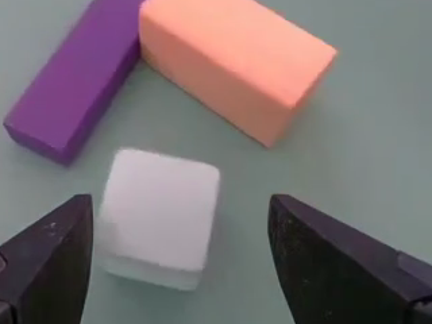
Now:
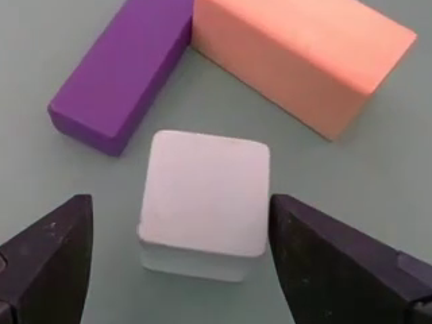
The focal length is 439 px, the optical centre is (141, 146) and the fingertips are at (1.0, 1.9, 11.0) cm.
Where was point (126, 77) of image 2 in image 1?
[76, 91]
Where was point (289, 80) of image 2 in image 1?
[224, 93]
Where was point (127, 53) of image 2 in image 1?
[78, 68]
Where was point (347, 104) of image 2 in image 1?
[276, 116]
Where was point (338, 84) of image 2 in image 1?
[265, 98]
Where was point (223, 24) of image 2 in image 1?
[164, 43]
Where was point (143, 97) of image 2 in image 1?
[92, 109]
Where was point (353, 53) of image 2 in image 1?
[278, 69]
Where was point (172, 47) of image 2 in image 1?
[120, 63]
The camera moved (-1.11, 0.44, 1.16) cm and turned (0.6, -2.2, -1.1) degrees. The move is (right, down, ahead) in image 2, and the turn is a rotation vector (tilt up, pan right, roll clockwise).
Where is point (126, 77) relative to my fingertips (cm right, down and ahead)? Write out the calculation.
In image 1: (76, 91)
Lens distortion: small
With the camera's turn undone = (76, 91) rotated by (-0.6, 2.2, 1.1) degrees = (94, 95)
Disparity in x = 94 - 126 = -32 px
Pixels from centre = 94 - 141 = -47 px
Depth = (focal length × move right - pixels from centre × move ahead) / disparity = (439 × (-1.11) - (-47) × 1.16) / (-32) = (-487.29 - (-54.52)) / (-32) = -432.77 / (-32) = 13.5 cm
Right of the camera = (x - centre x) × depth / focal length = (126 - 141) × 13.5 / 439 = -0.5 cm
Down from the camera = (y - centre y) × depth / focal length = (77 - 146) × 13.5 / 439 = -2.1 cm
From the fingertips = (right, down, depth) - fingertips = (-0.5, -2.1, 13.5) - (1.0, 1.9, 11.0) = (-1.5, -4.0, 2.5) cm
Is that point where the fingertips would close? no
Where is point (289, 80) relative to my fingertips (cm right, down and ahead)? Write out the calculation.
In image 1: (224, 93)
Lens distortion: small
With the camera's turn undone = (224, 93) rotated by (-0.6, 2.2, 1.1) degrees = (242, 99)
Disparity in x = 242 - 289 = -47 px
Pixels from centre = 242 - 141 = 101 px
Depth = (focal length × move right - pixels from centre × move ahead) / disparity = (439 × (-1.11) - 101 × 1.16) / (-47) = (-487.29 - 117.16) / (-47) = -604.45 / (-47) = 12.9 cm
Right of the camera = (x - centre x) × depth / focal length = (289 - 141) × 12.9 / 439 = 4.3 cm
Down from the camera = (y - centre y) × depth / focal length = (80 - 146) × 12.9 / 439 = -1.9 cm
From the fingertips = (right, down, depth) - fingertips = (4.3, -1.9, 12.9) - (1.0, 1.9, 11.0) = (3.3, -3.8, 1.9) cm
Is that point where the fingertips would close? no
